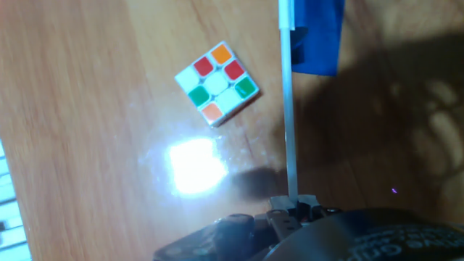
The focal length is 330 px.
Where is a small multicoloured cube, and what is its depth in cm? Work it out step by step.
Position in the image: (214, 80)
Edges: (198, 58), (236, 109)
Size in pixels = sqrt((236 - 198)^2 + (109 - 58)^2) = 64 px
Real size ≈ 5.6 cm
Depth = focal length * real size / size in pixels = 330 * 5.6 / 64 = 28.9 cm
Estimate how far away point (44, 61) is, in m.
0.348
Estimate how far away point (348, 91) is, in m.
0.347
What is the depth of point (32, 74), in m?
0.348
